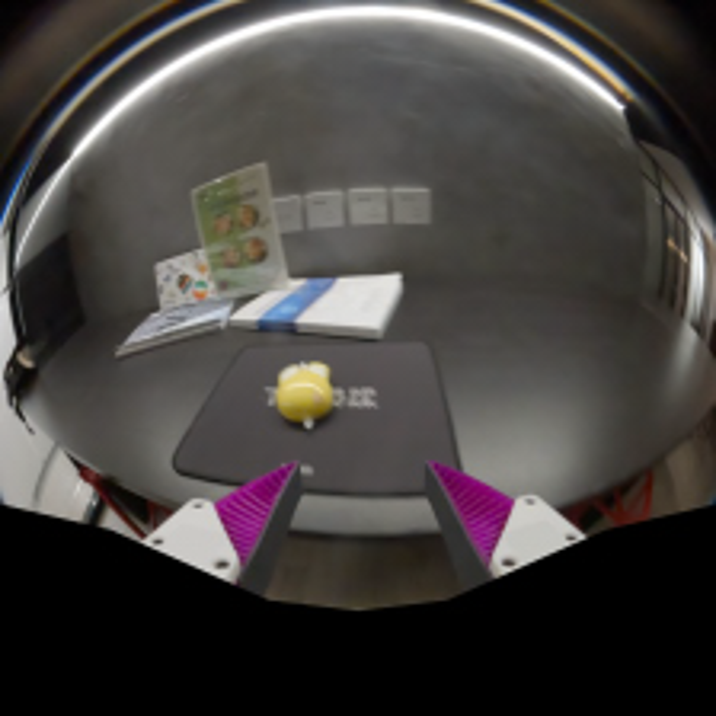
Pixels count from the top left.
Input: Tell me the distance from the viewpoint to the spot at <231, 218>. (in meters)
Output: 0.547m
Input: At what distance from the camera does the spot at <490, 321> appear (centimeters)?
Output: 47.6cm
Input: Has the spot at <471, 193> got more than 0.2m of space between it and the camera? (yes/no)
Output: yes
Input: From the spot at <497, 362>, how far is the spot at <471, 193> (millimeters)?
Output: 455mm
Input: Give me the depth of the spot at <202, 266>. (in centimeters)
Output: 66.1cm
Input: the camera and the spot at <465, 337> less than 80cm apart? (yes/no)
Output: yes
